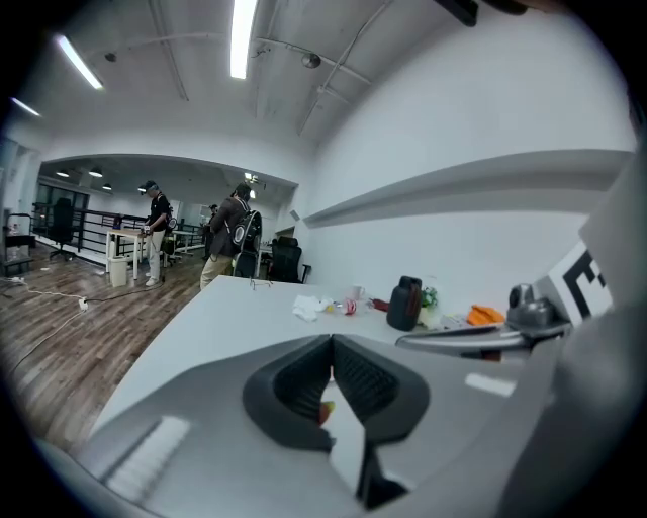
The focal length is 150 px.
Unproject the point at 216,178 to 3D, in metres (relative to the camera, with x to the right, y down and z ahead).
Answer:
(-3.141, -2.304, 3.543)

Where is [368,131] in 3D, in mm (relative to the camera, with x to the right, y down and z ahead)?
(372, -1123, 1087)

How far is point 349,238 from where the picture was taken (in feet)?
4.567

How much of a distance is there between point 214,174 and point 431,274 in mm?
5298

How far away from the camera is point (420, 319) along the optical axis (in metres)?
0.573

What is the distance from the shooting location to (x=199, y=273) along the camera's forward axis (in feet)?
7.853

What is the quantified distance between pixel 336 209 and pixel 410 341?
1583mm

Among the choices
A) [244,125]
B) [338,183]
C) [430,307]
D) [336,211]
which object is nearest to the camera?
[430,307]

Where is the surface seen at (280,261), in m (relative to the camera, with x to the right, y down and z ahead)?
(-0.660, 0.043, 2.155)

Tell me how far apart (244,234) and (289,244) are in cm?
104.7

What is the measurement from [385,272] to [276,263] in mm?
1619

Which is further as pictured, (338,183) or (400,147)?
(338,183)

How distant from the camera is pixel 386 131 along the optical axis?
0.881 metres

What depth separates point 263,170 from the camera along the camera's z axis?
7.106 feet

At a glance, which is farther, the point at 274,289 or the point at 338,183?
the point at 338,183

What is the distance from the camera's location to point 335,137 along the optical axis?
177.9cm

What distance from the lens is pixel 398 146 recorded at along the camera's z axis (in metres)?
0.771

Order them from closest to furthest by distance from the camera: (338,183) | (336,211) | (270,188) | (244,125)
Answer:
(338,183) → (336,211) → (244,125) → (270,188)

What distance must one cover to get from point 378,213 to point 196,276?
2989 mm

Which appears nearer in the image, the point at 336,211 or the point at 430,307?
the point at 430,307

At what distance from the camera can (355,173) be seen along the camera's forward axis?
1.191m

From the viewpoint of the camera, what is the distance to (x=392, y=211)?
3.182ft

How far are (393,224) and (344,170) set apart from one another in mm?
826
